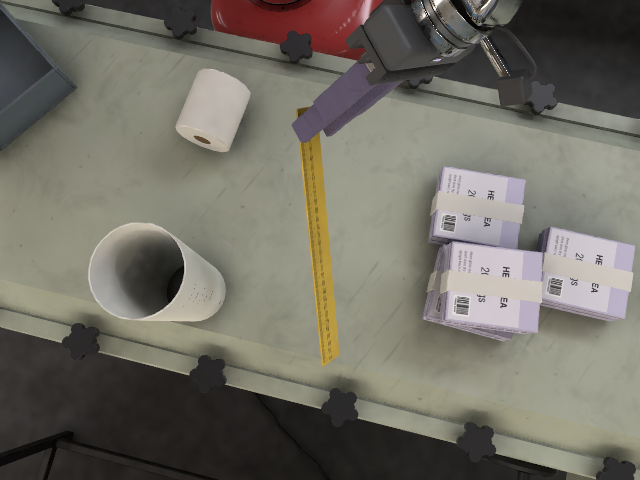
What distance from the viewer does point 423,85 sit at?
3.141ft

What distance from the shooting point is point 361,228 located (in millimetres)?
874

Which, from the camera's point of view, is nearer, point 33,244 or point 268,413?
point 33,244

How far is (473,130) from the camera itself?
898 mm

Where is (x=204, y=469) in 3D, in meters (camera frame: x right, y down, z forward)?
(-0.361, 0.717, 1.712)

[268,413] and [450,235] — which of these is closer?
[450,235]

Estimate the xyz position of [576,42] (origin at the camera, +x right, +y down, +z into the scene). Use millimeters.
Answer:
(906, -698, 1935)

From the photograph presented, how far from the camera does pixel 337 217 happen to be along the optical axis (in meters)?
0.878

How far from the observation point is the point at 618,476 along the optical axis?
2.631 feet

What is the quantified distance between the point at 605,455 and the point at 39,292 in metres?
0.920

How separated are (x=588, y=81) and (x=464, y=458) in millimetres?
1339

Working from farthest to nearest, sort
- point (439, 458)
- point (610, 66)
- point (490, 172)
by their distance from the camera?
1. point (610, 66)
2. point (439, 458)
3. point (490, 172)

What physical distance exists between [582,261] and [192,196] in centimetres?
60.8

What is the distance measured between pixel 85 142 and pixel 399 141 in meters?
0.522

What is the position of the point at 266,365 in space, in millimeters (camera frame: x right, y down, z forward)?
(-85, 199, 870)

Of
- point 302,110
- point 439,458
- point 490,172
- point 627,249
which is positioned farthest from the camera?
point 439,458

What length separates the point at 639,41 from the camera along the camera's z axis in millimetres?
1929

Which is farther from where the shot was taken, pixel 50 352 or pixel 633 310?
pixel 50 352

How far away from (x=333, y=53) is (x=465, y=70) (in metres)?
1.021

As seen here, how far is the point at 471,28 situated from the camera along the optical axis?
439mm

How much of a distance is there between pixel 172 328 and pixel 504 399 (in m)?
0.520

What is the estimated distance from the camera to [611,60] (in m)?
1.919

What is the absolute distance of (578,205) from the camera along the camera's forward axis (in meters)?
0.870
